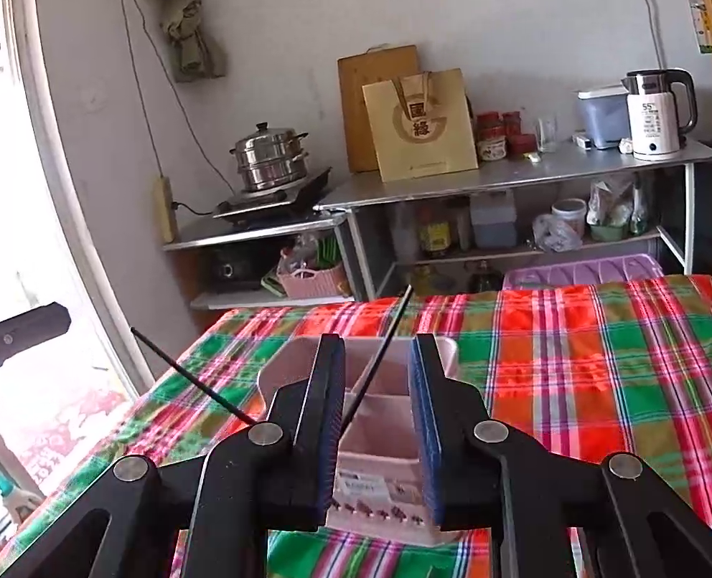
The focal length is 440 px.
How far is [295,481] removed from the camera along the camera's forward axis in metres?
0.074

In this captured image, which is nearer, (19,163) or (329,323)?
(329,323)

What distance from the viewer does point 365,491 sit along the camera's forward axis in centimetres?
30.3

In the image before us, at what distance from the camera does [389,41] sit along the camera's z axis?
56.27 inches

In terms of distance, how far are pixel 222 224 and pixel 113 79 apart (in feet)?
2.223

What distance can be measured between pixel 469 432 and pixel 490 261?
1573 mm

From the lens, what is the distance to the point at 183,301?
1633 mm

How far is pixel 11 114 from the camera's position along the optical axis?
1.085 m

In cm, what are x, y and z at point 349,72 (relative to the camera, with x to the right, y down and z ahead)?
(-3.0, -79.7, 149.9)

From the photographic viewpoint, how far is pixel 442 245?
62.30 inches

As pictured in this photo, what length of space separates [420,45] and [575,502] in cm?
163.0

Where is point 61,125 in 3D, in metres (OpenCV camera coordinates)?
(-0.954, -0.487, 1.113)

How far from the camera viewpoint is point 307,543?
33.3 cm

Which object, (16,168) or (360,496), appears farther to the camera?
(16,168)

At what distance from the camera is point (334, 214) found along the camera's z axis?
4.240ft

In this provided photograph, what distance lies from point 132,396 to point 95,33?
4.417ft

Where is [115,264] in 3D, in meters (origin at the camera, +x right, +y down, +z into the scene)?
(-0.823, -0.064, 1.351)

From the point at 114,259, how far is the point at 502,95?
57.87 inches

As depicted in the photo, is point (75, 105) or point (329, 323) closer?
point (329, 323)

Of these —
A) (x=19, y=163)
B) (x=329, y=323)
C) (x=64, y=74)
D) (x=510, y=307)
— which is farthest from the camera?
(x=19, y=163)

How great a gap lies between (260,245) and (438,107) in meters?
0.805

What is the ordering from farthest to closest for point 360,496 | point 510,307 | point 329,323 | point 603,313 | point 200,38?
point 200,38 → point 329,323 → point 510,307 → point 603,313 → point 360,496

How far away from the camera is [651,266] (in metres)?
1.205
